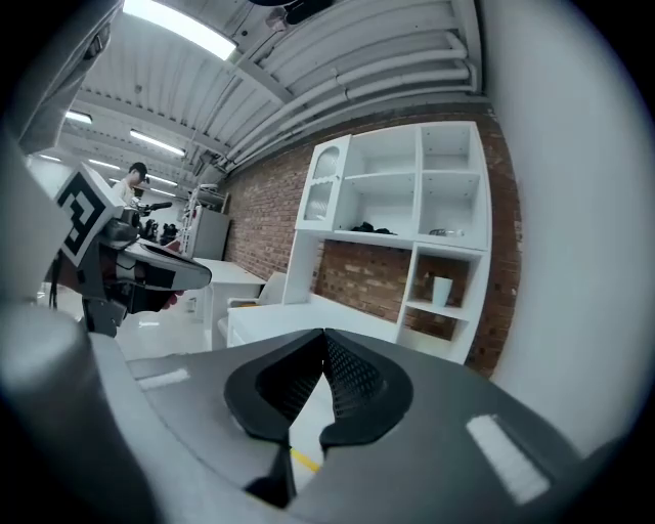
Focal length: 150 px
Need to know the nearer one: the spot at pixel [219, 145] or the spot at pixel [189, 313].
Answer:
The spot at pixel [189, 313] is the nearer one.
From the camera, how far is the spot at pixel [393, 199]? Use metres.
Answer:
Roughly 0.87 metres from the viewpoint.
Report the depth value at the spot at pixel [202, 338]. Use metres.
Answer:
Around 1.31 metres.
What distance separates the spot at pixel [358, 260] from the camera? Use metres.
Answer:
1.04 metres from the camera.
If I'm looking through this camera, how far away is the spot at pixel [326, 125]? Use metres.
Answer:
It's about 1.40 metres away.
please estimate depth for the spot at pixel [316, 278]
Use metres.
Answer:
1.23 metres, roughly.
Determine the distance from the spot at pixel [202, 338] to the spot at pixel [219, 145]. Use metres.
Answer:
Roughly 3.14 metres in a straight line.
